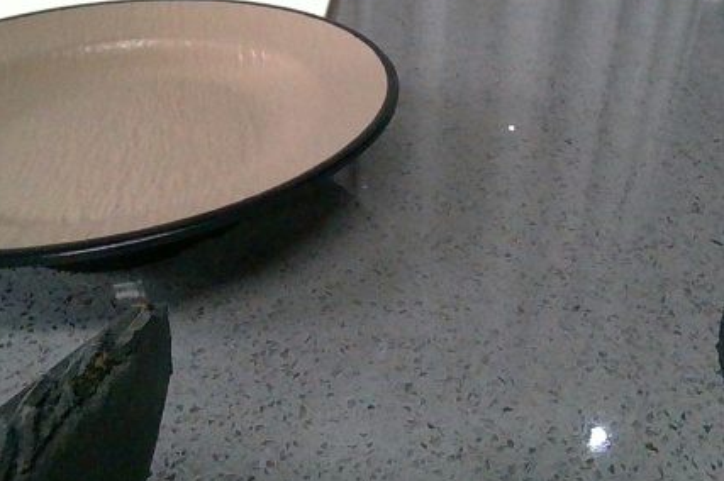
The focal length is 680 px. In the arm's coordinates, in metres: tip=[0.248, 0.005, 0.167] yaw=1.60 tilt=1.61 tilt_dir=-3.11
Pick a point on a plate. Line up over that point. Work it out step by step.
Plate: at (63, 136)
Where the gripper would land: below the image
Gap right in the image ≈ -0.146 m
Gap up in the image ≈ 0.186 m
Image right, in the arm's axes = (cos(yaw), sin(yaw)) = (cos(1.60), sin(1.60)) = (-0.029, 1.000)
Image up, in the arm's axes = (-sin(yaw), cos(yaw)) = (-1.000, -0.029)
Move = gap right * image right + gap up * image up = -0.146 * (-0.029, 1.000) + 0.186 * (-1.000, -0.029) = (-0.182, -0.151) m
Goal = tip + move = (0.248, 0.005) + (-0.182, -0.151) = (0.066, -0.146) m
Distance to move = sqrt((-0.182)^2 + (-0.151)^2) = 0.236 m
Lined up already (within 0.02 m)? 0.236 >= 0.02, so no
